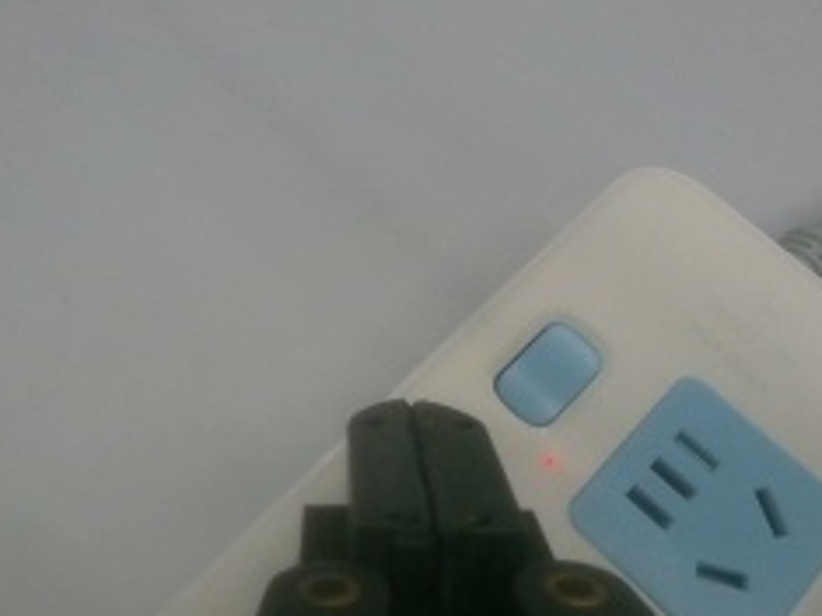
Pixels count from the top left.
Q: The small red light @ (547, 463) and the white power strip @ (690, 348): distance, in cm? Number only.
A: 3.3
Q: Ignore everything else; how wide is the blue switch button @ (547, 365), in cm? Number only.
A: 1.1
